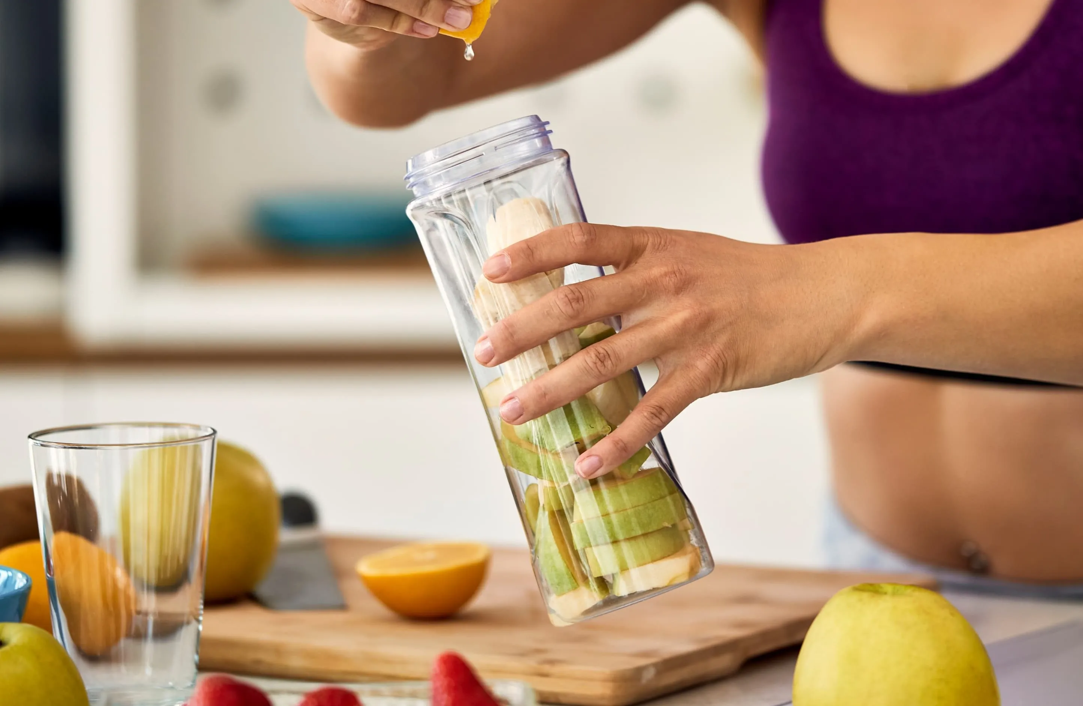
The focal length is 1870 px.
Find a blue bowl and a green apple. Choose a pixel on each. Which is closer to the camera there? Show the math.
Blue bowl: pixel (335, 221), depth ~ 223.9 cm
Green apple: pixel (241, 524), depth ~ 98.6 cm
Depths: 98.6 < 223.9
Answer: green apple
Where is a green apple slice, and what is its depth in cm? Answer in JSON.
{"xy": [629, 522], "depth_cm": 82.7}
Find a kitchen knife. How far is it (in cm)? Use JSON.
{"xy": [300, 563], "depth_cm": 108.1}
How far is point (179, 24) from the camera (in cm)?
234.2
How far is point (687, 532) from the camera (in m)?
0.845
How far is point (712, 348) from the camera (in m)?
0.832
